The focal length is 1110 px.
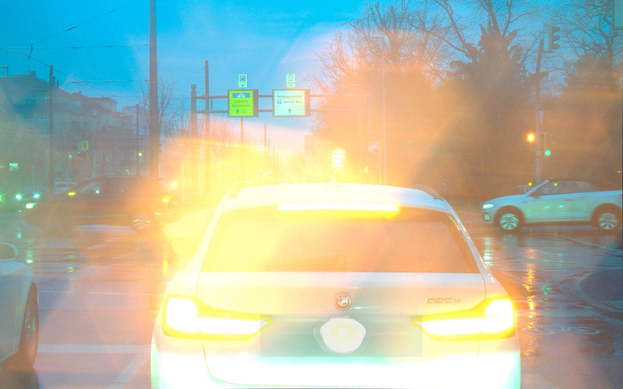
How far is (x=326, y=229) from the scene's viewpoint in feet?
16.2

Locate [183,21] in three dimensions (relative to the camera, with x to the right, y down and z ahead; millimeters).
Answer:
(-7779, -10371, 68437)

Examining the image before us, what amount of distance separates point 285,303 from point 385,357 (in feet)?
1.63

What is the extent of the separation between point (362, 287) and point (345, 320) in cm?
16

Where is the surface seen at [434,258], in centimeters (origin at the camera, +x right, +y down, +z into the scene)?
(55, 30, 490)

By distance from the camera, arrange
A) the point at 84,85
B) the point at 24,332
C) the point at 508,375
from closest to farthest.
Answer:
the point at 508,375
the point at 24,332
the point at 84,85

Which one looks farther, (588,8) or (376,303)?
(588,8)

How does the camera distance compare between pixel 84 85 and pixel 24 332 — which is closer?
pixel 24 332

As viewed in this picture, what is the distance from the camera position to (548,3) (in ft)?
54.3

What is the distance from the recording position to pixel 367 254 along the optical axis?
4.91 m

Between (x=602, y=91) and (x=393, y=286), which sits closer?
(x=393, y=286)

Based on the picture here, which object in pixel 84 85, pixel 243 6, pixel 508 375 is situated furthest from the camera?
pixel 243 6

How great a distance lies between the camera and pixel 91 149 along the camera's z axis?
48.5 metres

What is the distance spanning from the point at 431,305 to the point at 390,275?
0.73 ft

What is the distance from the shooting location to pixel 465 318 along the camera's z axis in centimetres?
491

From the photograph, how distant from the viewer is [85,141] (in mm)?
48674

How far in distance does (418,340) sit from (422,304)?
161 millimetres

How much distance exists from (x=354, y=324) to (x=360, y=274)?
218 mm

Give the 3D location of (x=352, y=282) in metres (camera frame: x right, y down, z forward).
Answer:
(0.19, 0.40, 4.90)

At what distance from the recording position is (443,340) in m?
4.89

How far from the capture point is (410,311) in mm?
4869

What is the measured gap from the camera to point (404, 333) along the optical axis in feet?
16.0

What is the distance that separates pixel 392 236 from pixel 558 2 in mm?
12486
